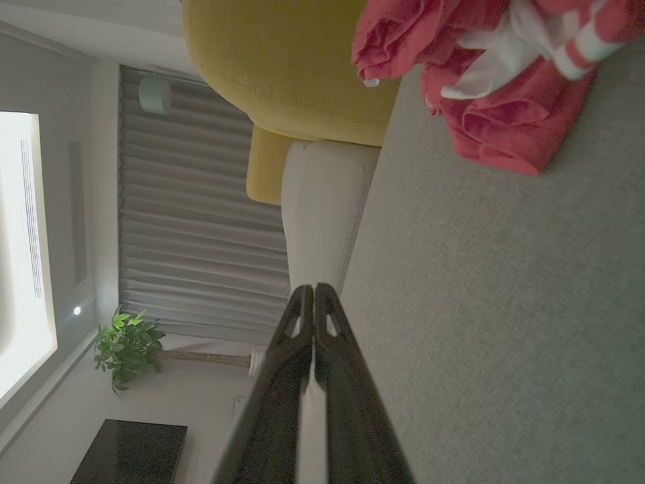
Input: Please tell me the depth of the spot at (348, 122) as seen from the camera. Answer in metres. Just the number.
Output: 0.554
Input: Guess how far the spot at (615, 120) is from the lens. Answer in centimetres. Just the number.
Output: 13.4
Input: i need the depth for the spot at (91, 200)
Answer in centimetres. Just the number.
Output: 356.5
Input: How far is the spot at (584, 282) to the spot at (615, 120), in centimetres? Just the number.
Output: 6.5
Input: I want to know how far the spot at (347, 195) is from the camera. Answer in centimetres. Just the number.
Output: 67.2
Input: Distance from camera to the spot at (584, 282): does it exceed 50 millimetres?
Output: yes
